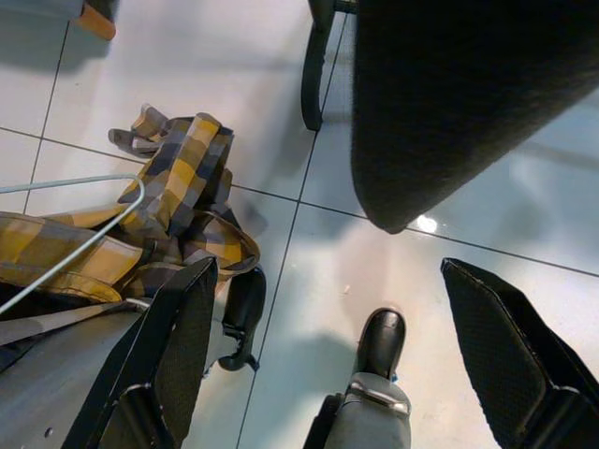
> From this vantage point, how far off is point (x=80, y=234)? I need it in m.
0.392 m
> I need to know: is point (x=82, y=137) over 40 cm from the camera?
yep
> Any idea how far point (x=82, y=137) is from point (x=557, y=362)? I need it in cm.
87.0 cm
